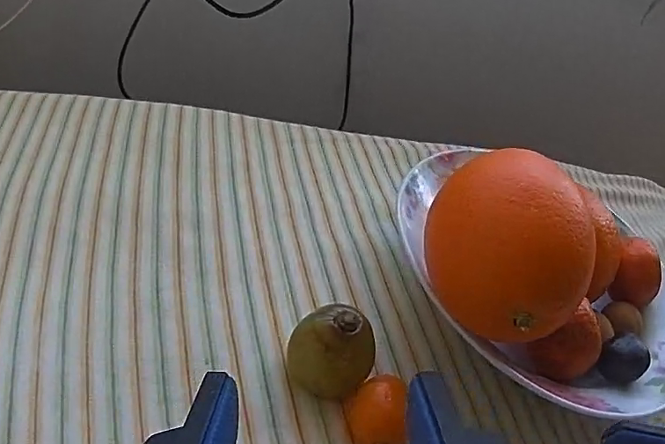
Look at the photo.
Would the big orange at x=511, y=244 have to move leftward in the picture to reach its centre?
Yes.

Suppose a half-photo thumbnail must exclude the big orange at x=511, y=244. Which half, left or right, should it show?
Left.

